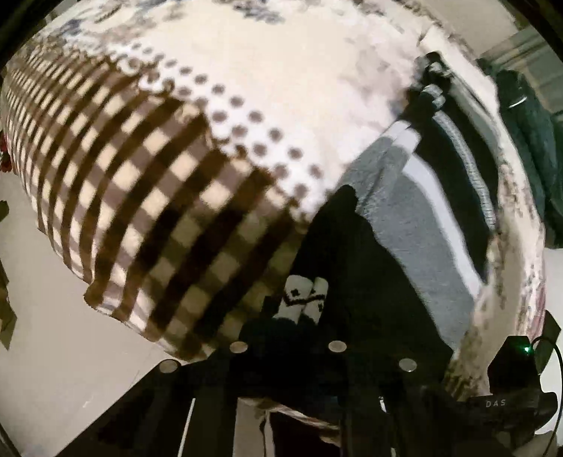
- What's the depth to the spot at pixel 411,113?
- 19.0 cm
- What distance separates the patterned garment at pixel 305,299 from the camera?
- 12.8 cm
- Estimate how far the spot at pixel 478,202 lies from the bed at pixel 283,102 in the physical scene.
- 24.1 cm
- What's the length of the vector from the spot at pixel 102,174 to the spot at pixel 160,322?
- 10.2 cm
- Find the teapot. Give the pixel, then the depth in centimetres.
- can't see any teapot
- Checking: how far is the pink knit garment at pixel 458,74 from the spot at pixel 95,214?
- can't see any pink knit garment
